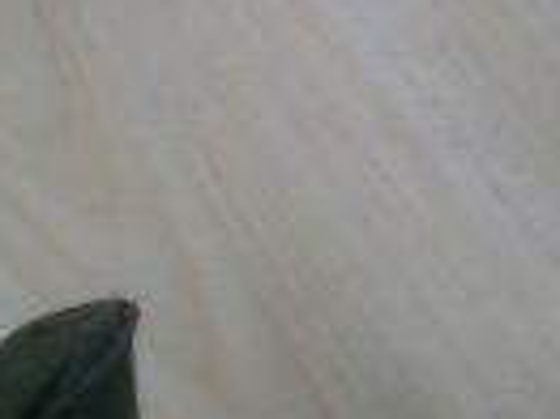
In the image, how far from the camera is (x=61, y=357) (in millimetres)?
85

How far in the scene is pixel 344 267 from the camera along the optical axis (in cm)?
13.8

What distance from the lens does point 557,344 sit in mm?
131

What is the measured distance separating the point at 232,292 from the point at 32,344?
0.173 feet

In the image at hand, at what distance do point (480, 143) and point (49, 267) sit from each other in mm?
68

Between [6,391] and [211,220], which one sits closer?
[6,391]

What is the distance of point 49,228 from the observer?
14.5 cm

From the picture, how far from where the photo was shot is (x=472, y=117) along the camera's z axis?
145mm

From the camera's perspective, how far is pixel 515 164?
0.141 meters

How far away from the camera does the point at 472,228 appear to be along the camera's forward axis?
0.138 meters

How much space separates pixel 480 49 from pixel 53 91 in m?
0.068

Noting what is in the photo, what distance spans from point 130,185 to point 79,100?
1.7 cm

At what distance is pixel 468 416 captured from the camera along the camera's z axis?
0.129 metres

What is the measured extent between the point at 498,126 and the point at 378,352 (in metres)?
0.041

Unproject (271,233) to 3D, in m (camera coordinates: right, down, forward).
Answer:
(-0.001, 0.004, 0.141)

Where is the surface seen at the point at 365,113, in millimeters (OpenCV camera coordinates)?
(14, -15, 147)

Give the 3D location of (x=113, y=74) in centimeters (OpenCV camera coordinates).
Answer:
(-2.6, -2.1, 15.3)

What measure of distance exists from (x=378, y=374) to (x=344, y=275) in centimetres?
1.6

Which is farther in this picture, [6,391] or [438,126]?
[438,126]

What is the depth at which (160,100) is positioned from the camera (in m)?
0.151

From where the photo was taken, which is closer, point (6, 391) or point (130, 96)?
point (6, 391)
